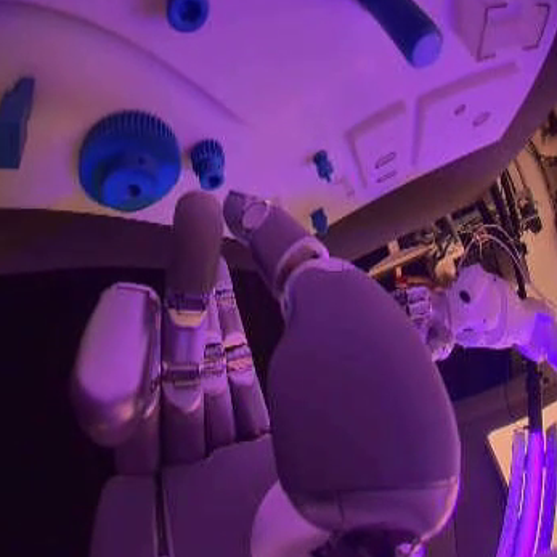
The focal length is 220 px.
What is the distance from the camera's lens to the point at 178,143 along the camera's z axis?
115 millimetres

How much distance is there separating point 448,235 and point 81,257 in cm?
164.7

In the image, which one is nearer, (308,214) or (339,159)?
(339,159)

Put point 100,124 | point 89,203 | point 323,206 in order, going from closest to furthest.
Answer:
point 100,124 < point 89,203 < point 323,206

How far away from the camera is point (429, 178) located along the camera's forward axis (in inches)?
10.92

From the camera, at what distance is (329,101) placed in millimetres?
124

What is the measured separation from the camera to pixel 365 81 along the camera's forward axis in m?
0.114

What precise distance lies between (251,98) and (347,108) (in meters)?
0.071

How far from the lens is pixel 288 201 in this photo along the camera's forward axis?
233 mm

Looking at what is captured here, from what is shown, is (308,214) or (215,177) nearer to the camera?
(215,177)

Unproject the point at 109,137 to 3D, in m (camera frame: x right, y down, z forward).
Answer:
(-0.081, -0.058, 0.080)

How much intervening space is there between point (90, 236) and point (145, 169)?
0.114 meters

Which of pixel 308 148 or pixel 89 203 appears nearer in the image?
pixel 89 203

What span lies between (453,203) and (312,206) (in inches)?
16.94

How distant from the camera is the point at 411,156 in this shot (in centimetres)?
20.6

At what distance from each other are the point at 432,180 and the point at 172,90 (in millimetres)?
359

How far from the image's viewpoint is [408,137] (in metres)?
0.173

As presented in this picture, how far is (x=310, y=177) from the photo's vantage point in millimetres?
204

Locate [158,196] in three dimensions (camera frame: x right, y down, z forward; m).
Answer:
(-0.074, -0.043, 0.120)

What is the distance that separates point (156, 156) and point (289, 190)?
137 millimetres

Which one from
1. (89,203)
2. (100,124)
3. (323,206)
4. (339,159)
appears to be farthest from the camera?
(323,206)

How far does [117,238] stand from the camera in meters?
0.176

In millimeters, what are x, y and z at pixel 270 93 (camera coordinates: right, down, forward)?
(-4, -82, 105)
